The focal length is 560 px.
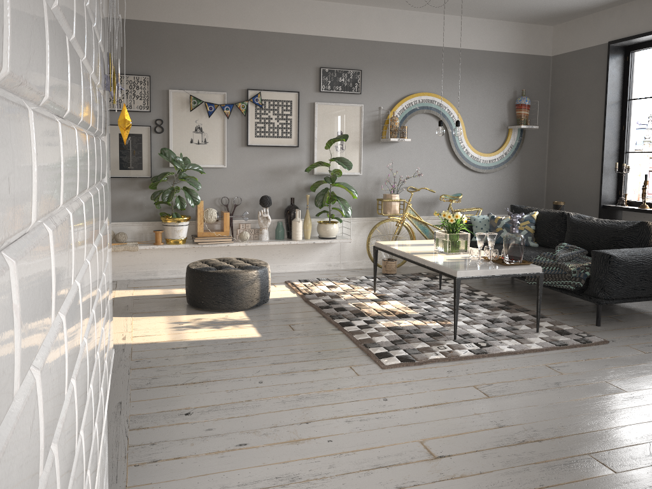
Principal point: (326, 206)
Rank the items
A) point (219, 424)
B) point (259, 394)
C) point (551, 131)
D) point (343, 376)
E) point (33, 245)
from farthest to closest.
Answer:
point (551, 131) → point (343, 376) → point (259, 394) → point (219, 424) → point (33, 245)

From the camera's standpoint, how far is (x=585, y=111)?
668cm

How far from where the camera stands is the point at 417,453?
8.02ft

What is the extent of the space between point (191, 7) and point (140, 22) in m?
0.54

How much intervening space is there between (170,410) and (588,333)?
3021 millimetres

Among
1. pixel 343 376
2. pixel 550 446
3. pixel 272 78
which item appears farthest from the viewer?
pixel 272 78

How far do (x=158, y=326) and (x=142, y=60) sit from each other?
9.33 feet

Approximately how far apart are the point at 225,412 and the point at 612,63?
574 centimetres

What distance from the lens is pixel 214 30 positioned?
5.87 m

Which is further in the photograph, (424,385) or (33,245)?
(424,385)

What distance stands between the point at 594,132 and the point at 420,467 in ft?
17.6

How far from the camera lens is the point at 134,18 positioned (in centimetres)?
562

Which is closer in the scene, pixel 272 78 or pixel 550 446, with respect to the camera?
pixel 550 446

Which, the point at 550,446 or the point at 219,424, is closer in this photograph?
the point at 550,446

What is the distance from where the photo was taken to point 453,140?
6.81 metres

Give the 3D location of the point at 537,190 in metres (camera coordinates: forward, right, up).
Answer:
(7.31, 2.74, 0.20)

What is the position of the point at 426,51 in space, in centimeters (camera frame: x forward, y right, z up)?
(665, 119, 183)

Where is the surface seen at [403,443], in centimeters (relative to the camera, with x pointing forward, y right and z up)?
(253, 35, -107)

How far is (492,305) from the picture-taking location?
4919mm

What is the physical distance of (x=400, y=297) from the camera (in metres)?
5.17

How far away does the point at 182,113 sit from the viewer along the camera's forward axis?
5.81m

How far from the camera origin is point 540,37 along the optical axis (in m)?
7.13

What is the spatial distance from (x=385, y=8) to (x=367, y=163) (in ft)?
5.83
